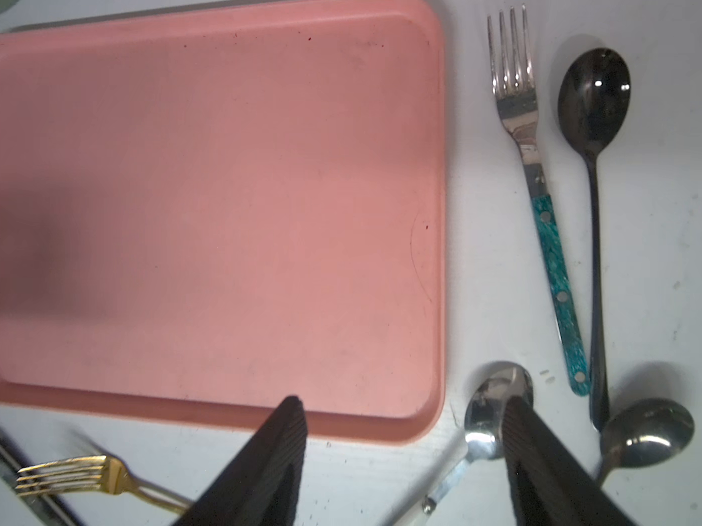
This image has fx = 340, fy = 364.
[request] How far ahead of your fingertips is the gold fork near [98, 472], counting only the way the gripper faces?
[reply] 89 mm
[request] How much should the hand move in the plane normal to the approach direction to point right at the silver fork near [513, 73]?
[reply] Right 68 mm, then up 71 mm
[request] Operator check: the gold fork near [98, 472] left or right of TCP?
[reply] Left
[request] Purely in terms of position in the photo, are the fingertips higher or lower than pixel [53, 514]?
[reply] Higher
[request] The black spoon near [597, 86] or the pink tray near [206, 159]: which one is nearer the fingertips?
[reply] The black spoon
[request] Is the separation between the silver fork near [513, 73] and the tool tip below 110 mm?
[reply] Nope
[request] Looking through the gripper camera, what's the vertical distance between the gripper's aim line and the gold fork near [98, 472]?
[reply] Down 193 mm
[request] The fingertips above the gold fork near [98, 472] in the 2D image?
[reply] Yep
